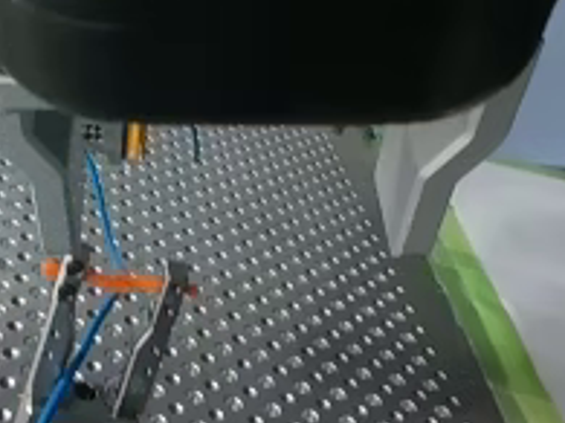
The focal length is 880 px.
Of the spot at (488, 215) and the spot at (375, 241), the camera is farther from the spot at (488, 215).
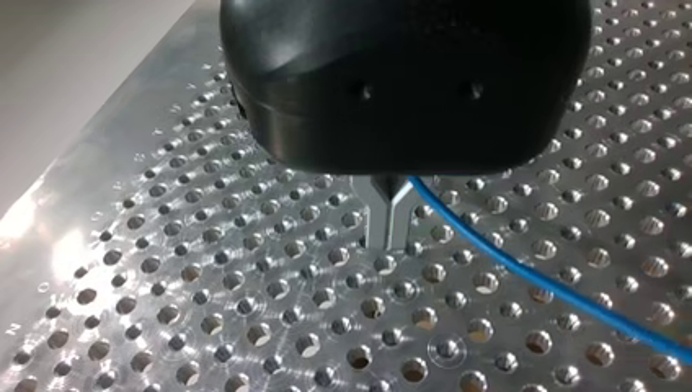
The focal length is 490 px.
Of the spot at (594, 165) and the spot at (412, 330), the camera is farther from the spot at (594, 165).
